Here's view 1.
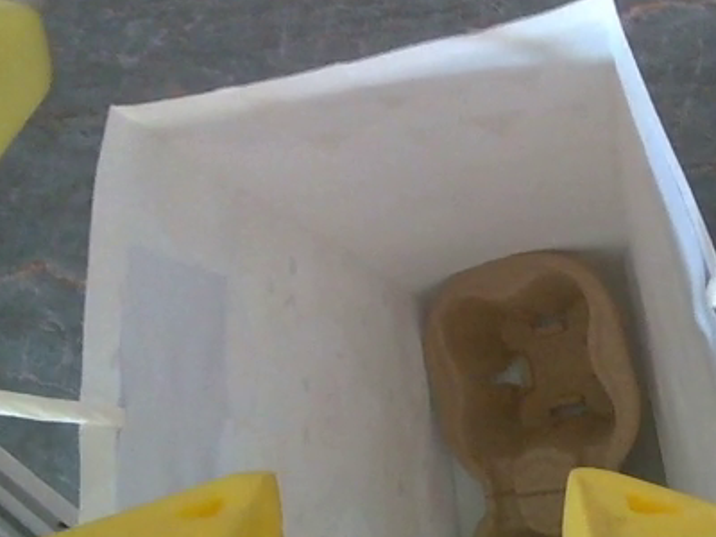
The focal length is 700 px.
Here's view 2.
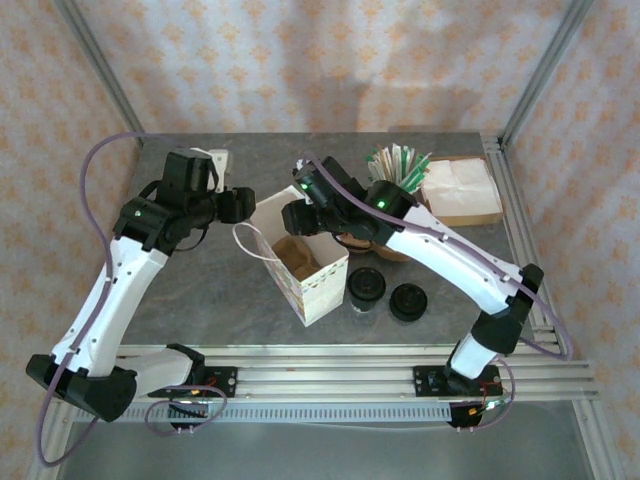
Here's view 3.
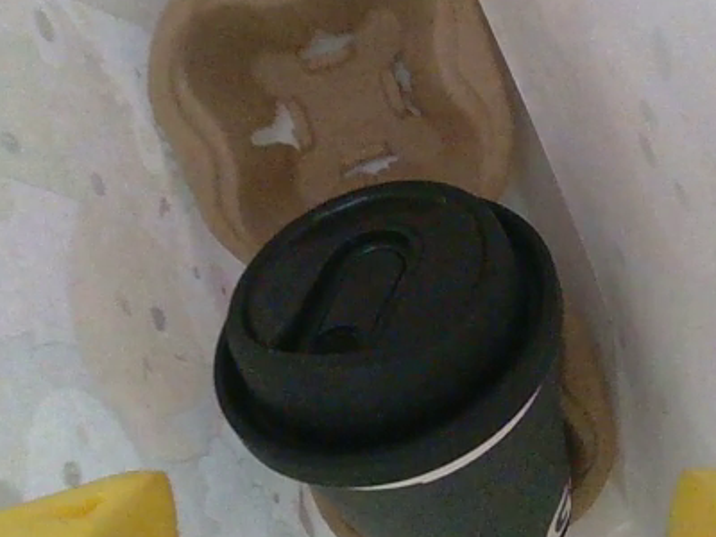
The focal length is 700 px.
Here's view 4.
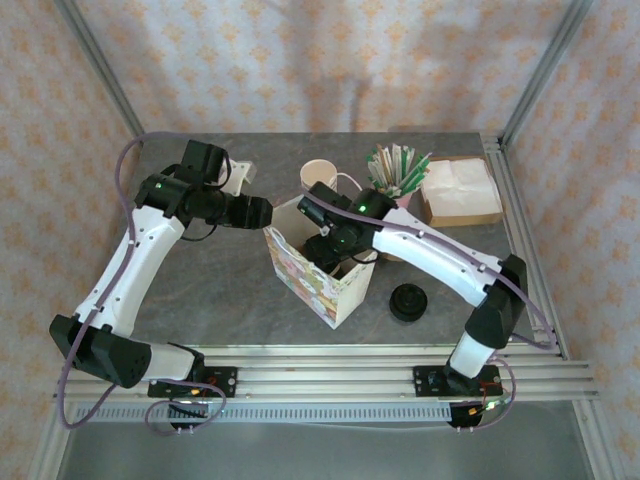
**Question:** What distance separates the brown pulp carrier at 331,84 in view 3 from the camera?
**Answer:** About 10.5 inches.

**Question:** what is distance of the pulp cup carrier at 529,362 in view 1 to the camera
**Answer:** About 14.2 inches.

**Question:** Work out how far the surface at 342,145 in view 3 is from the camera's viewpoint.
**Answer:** About 10.6 inches.

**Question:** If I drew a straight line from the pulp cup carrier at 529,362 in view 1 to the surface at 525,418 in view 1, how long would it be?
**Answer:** About 1.1 inches.

